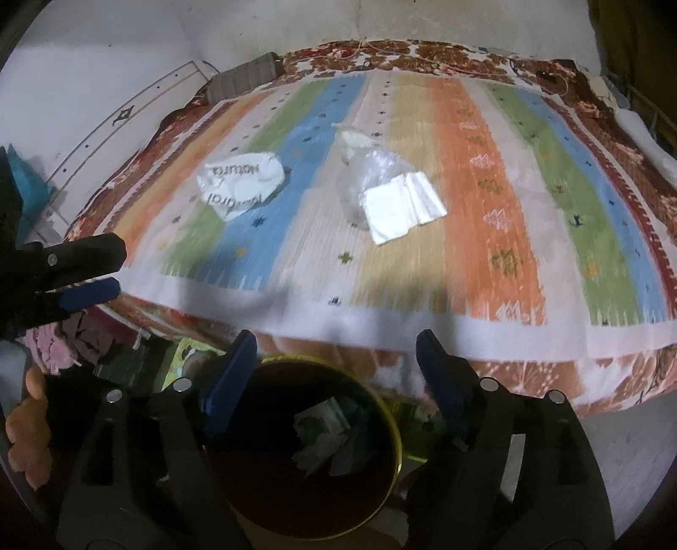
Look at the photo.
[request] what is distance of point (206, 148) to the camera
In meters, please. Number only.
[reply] 0.602
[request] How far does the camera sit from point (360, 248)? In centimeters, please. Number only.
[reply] 29.8
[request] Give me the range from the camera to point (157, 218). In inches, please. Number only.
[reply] 17.6
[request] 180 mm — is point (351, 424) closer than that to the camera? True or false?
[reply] false
